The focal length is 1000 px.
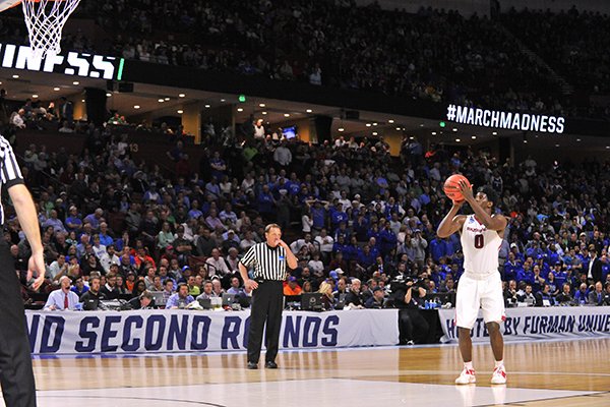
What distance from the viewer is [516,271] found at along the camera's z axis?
29.6 meters

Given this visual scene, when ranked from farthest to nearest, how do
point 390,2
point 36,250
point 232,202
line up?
point 390,2 > point 232,202 > point 36,250

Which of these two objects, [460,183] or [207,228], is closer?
[460,183]

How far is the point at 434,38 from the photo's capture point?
45094 millimetres

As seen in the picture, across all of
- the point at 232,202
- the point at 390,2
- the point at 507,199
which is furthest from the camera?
the point at 390,2

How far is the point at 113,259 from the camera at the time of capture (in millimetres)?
21812

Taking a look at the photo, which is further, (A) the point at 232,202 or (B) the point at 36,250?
(A) the point at 232,202

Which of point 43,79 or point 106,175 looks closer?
point 106,175

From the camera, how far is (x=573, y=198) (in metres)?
39.3

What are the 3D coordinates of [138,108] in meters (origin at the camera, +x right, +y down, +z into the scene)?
(-6.43, -3.68, 38.59)

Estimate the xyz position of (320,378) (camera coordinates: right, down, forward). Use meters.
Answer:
(0.19, 2.06, 11.80)

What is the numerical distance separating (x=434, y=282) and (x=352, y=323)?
6675 millimetres

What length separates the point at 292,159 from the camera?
34.1 metres

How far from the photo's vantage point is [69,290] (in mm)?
18234

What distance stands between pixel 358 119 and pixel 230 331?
23326mm

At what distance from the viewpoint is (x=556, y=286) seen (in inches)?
1172

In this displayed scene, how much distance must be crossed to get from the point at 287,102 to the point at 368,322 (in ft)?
56.8

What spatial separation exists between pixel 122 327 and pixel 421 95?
25.1 metres

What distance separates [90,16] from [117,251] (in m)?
13.0

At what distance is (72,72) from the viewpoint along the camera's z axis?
98.4ft

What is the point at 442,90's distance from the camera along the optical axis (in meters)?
42.0

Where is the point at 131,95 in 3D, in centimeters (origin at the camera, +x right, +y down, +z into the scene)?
(-628, -393, 3619)

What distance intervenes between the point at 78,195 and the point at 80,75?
19.4ft
